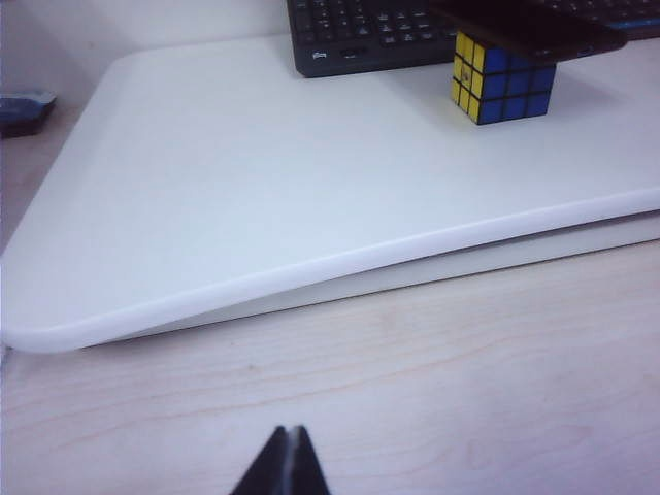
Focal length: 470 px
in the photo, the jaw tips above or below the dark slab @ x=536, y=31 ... below
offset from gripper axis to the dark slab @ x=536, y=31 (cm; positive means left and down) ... -13.2, -5.5
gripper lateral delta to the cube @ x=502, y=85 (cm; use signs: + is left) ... -12.3
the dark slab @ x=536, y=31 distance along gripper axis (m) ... 0.263
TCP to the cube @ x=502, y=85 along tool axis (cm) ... 28.4
